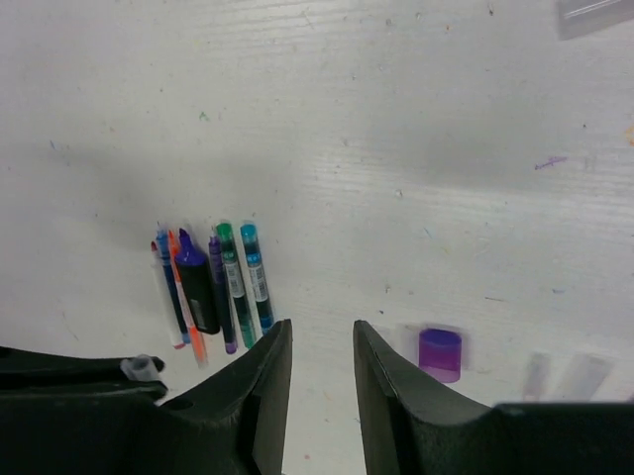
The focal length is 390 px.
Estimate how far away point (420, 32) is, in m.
0.176
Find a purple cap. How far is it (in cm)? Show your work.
Pixel: (439, 345)
Opposite edges: (419, 355), (461, 355)
Size in the image = 461 - 419 = 42 px
Physical size ~ 2.6 cm
Depth = focal length * physical size / size in the image = 390 * 2.6 / 42 = 24.1 cm
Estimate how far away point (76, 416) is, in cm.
3.7
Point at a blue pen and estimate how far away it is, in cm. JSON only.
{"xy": [248, 232], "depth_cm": 27.2}
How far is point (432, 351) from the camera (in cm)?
24.7
